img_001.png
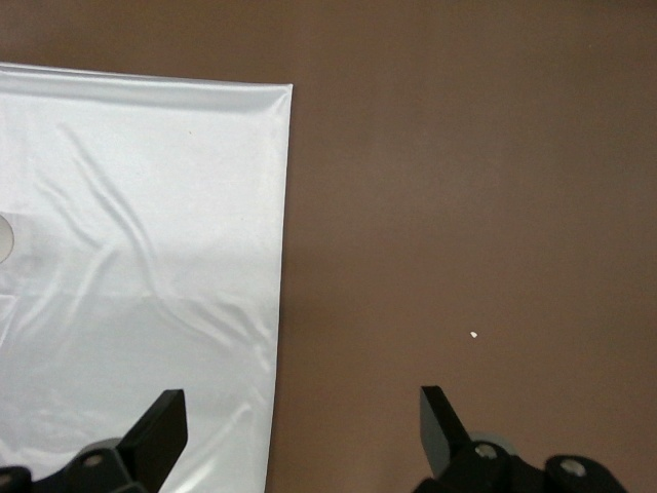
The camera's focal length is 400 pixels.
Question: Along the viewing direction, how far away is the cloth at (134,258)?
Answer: 603 mm.

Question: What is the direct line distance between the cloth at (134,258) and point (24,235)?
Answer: 174 mm.

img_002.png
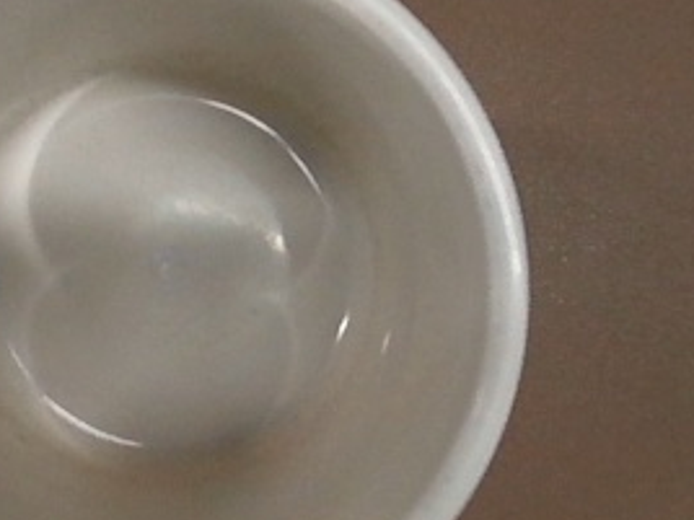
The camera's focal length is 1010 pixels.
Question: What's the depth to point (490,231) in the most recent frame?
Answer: 122 mm.

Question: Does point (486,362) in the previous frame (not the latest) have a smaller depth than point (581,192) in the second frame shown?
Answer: No.

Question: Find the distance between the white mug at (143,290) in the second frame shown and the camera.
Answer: 201 mm.

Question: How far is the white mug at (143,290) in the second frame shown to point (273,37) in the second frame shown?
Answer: 69 mm.

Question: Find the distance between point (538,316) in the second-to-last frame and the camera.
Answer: 602 mm.

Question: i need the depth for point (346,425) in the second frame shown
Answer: 174 mm.

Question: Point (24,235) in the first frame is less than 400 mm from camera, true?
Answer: No.

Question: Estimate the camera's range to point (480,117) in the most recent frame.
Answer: 123 mm.

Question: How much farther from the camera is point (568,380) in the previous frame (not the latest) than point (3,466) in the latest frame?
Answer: 446 mm.

